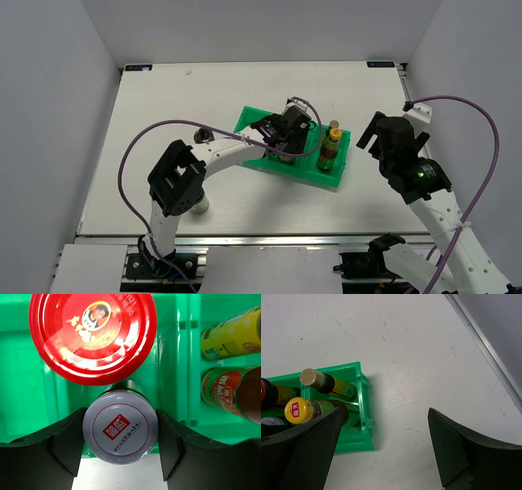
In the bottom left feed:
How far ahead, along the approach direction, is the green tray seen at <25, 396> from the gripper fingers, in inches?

That'd be 2.2 inches.

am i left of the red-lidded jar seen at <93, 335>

nope

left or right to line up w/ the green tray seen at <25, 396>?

Looks like left.

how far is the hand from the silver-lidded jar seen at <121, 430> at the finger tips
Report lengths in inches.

The silver-lidded jar seen at <121, 430> is 1.2 inches away.

